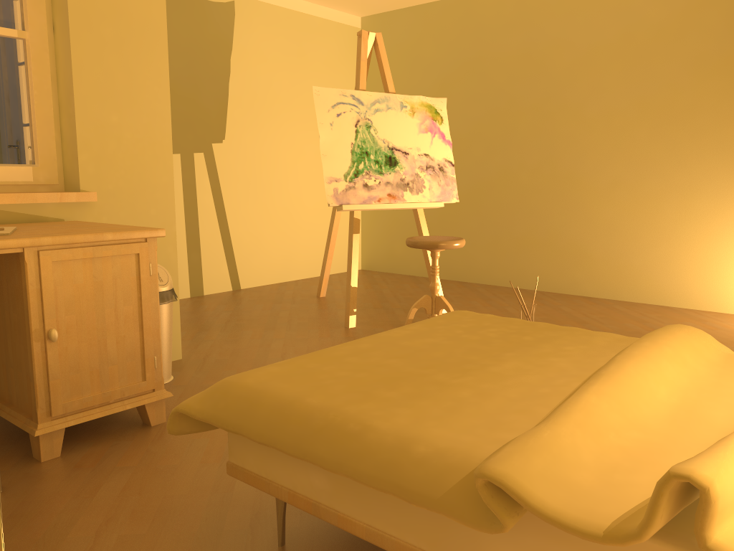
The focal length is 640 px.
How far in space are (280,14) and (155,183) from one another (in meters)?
2.85

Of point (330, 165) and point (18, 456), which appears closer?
point (18, 456)

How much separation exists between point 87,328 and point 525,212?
3.81m

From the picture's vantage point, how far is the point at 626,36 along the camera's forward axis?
14.7 ft

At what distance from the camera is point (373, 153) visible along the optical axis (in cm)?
397

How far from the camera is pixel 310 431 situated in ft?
4.21

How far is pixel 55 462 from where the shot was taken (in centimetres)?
203

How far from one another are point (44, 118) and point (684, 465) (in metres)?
2.74

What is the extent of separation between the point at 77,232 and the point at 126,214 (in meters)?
0.81

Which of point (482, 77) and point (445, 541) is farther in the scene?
point (482, 77)

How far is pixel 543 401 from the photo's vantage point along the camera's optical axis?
1.35 meters

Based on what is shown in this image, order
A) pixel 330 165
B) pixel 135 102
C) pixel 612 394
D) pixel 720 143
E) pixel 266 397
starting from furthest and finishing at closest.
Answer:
pixel 720 143, pixel 330 165, pixel 135 102, pixel 266 397, pixel 612 394

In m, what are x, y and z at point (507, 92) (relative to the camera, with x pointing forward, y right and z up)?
(5.12, 1.13, 1.47)

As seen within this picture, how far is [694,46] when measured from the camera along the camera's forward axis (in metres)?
4.22

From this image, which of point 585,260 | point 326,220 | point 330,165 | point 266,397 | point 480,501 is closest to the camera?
point 480,501

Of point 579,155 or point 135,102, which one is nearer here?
point 135,102

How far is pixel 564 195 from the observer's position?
491 cm

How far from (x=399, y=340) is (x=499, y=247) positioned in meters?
3.63

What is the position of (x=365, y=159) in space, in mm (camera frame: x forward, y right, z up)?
(3939, -7, 717)

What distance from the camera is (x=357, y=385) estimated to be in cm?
146

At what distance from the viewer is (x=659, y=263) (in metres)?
4.52

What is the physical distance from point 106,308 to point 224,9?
344cm

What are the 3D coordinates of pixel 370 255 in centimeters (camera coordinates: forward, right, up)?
(626, 3, 20)
